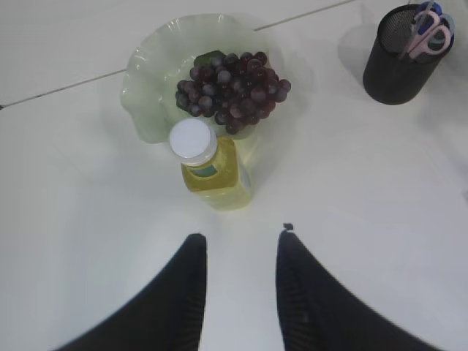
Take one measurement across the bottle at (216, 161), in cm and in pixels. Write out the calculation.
True size ≈ 6.2 cm
Endpoints: (183, 176), (237, 153)
Size in pixels = √((237 − 183)² + (176 − 153)²) = 59 px
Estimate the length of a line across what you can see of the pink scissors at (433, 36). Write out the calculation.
True size ≈ 3.8 cm
Endpoints: (416, 33), (449, 40)
Size in pixels = √((449 − 416)² + (40 − 33)²) = 34 px
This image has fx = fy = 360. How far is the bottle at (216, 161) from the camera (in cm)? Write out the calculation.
Distance from the camera = focal length × true size / size in pixels = 360 × 6.2 / 59 = 37.8 cm
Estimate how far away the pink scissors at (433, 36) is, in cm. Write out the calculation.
Distance from the camera = focal length × true size / size in pixels = 360 × 3.8 / 34 = 40.2 cm
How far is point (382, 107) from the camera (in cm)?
50.3
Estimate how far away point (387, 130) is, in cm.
49.2
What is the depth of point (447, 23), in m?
0.41
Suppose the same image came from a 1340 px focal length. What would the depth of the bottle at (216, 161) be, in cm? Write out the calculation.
Distance from the camera = focal length × true size / size in pixels = 1340 × 6.2 / 59 = 140.8 cm
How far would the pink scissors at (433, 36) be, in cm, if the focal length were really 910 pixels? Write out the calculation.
Distance from the camera = focal length × true size / size in pixels = 910 × 3.8 / 34 = 101.7 cm
